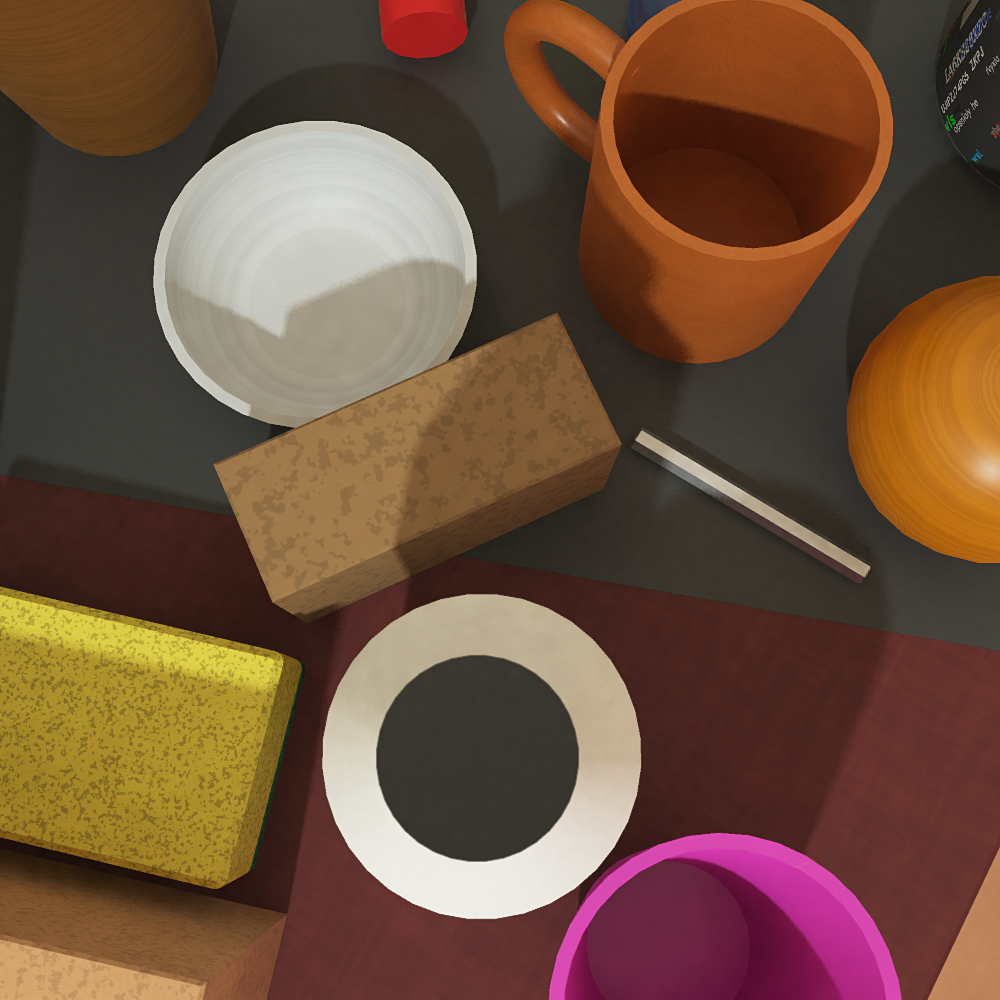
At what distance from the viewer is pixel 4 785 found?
309mm

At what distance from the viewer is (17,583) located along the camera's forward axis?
35.8cm

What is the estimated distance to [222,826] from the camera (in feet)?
1.008

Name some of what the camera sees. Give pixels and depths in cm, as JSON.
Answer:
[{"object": "mug", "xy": [711, 161], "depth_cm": 37.6}]

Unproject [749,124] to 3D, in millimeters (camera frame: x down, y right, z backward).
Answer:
(-104, 69, -356)

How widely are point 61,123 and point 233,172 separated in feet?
0.163

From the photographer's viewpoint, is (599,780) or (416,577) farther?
(416,577)

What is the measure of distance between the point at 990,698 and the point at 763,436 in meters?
0.095

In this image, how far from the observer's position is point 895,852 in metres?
0.345

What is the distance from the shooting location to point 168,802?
30.8 centimetres

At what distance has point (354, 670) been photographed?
0.780 feet

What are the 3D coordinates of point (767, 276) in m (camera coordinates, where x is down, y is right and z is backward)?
(-0.052, 0.063, -0.301)

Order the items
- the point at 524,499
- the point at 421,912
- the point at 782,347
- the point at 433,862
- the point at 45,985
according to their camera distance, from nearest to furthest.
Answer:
the point at 433,862, the point at 45,985, the point at 524,499, the point at 421,912, the point at 782,347

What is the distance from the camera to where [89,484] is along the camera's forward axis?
0.362 meters

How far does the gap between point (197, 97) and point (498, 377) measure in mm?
140

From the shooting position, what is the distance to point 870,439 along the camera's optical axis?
0.321 m

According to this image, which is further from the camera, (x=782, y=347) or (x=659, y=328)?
(x=782, y=347)

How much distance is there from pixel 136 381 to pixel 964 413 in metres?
0.224
